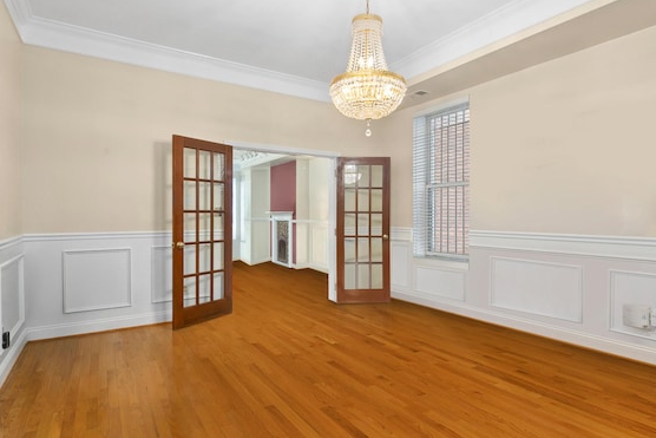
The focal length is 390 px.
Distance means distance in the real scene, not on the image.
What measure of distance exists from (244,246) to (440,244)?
6.37 metres

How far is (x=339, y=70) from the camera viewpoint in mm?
4760

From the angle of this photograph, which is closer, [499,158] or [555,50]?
[555,50]

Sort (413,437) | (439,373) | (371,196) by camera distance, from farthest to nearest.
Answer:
(371,196), (439,373), (413,437)

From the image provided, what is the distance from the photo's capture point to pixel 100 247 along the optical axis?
13.2ft

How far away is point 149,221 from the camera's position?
4.26 m

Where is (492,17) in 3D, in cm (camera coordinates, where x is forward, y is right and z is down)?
(346, 146, -178)

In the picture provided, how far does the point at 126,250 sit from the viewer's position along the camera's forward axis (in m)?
4.13

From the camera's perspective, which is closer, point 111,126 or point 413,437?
point 413,437

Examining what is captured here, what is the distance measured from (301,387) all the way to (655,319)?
2779mm

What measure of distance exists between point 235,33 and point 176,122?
117cm

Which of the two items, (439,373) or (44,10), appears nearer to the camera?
(439,373)

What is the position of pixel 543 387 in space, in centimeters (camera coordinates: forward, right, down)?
(256, 146, 114)

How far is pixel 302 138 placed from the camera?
5212 mm

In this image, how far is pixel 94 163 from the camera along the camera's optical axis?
13.1 ft

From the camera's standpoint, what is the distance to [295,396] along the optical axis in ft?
8.21

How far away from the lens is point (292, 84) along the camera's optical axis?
508 centimetres

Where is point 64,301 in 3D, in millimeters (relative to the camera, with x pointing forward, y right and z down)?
(3836, -2500, 789)

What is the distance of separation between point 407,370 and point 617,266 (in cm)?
201

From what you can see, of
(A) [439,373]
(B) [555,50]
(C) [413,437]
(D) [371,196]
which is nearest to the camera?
(C) [413,437]

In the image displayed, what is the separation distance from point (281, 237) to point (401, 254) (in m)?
4.66

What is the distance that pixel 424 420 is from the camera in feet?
7.10

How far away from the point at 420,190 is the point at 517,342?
2300mm
